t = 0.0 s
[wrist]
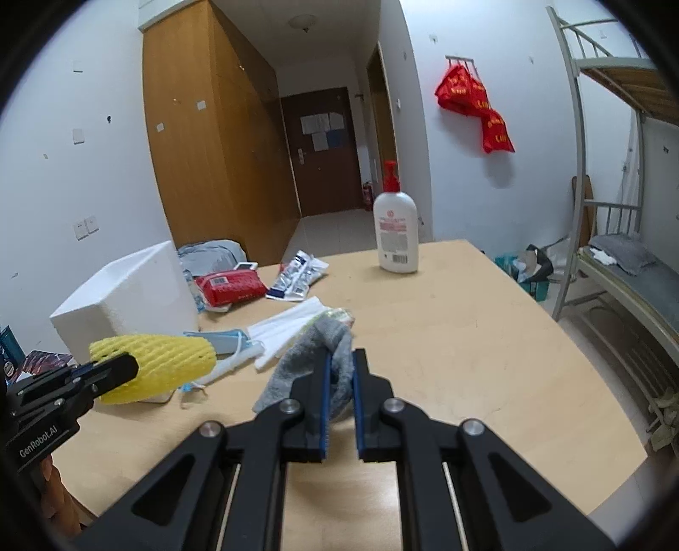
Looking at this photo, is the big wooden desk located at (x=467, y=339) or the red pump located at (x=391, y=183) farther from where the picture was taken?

the red pump

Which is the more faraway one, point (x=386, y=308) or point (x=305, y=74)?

point (x=305, y=74)

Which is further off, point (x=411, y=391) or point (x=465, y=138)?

point (x=465, y=138)

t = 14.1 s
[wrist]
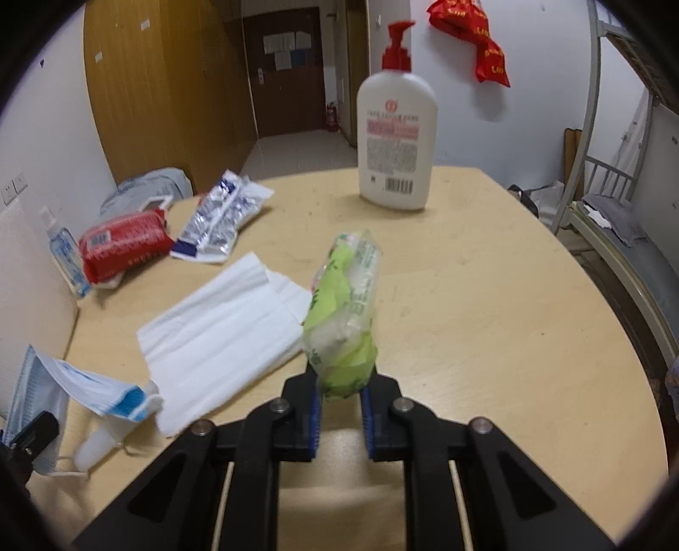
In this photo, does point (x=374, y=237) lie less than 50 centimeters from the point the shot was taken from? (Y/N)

Y

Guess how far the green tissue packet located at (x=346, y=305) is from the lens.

9.6 centimeters

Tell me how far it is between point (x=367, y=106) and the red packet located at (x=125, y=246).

27.9 centimeters

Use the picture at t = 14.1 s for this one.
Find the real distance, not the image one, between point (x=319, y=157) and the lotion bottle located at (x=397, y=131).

259.3 centimeters

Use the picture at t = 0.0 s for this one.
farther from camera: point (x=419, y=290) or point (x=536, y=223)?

point (x=536, y=223)

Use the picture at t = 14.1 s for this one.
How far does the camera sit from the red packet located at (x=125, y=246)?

19.9 centimeters

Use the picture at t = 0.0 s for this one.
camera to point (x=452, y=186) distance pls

144.3 centimeters

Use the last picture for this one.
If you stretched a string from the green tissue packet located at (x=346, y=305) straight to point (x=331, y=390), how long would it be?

3.2 centimeters

